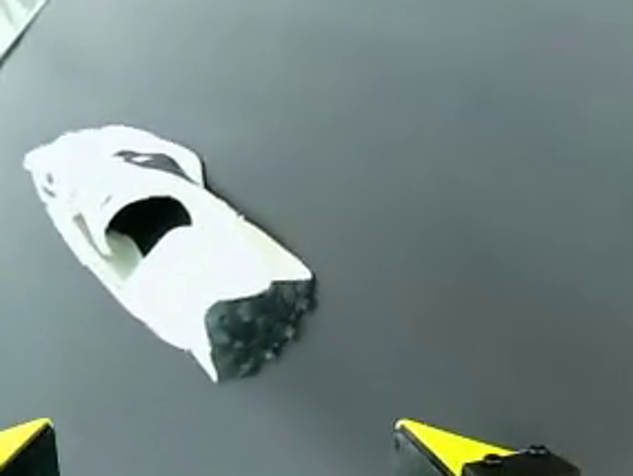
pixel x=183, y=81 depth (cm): 44.2
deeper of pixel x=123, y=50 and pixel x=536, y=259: pixel x=123, y=50
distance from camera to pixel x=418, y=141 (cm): 31.0
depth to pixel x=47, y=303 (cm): 40.3
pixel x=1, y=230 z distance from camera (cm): 50.0
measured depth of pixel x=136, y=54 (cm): 50.6
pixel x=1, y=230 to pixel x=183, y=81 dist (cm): 31.1
